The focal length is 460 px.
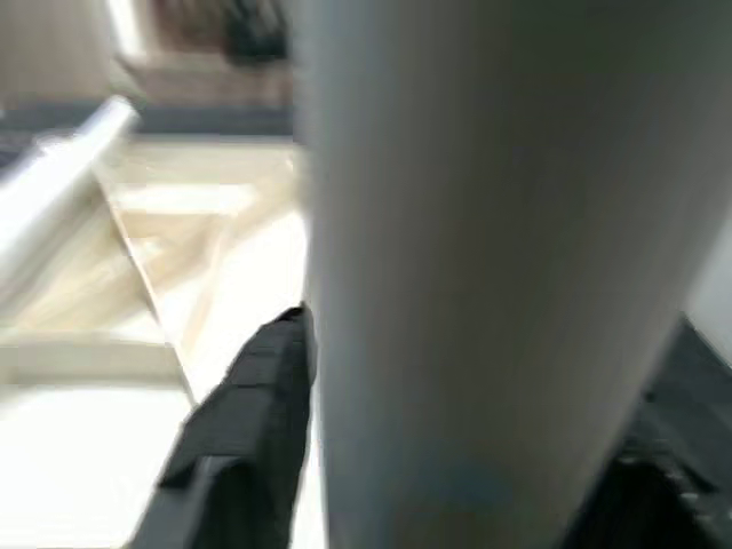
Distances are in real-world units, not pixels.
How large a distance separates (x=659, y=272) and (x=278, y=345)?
58 mm

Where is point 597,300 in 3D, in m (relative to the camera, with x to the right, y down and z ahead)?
(0.024, 0.003, 0.048)

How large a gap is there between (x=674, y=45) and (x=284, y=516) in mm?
74

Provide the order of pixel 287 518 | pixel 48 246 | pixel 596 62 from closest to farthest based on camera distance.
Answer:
1. pixel 596 62
2. pixel 287 518
3. pixel 48 246

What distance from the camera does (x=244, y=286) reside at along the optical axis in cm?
32.9

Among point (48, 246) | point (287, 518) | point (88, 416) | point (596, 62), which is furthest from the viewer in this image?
point (48, 246)

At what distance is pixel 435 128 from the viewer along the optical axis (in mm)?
43

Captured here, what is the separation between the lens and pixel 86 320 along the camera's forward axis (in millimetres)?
290

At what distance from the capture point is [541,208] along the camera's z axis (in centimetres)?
4.4

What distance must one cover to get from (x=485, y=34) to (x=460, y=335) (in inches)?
1.20

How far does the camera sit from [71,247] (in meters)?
0.333

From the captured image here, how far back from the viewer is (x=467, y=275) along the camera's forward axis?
0.049 meters

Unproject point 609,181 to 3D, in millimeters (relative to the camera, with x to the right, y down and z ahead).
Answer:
(22, -8, 43)

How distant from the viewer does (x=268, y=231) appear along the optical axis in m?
0.387

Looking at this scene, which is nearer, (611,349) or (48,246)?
(611,349)

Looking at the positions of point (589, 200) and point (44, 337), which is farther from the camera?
point (44, 337)

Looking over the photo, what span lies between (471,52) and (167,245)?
36.4cm

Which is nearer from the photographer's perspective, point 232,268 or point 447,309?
point 447,309

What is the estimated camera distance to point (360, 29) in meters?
0.043

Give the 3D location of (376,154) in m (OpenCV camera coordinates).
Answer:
(0.001, -0.012, 0.047)

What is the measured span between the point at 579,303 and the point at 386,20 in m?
0.034

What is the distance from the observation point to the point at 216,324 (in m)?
0.294

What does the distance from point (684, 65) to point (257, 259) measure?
13.23 inches
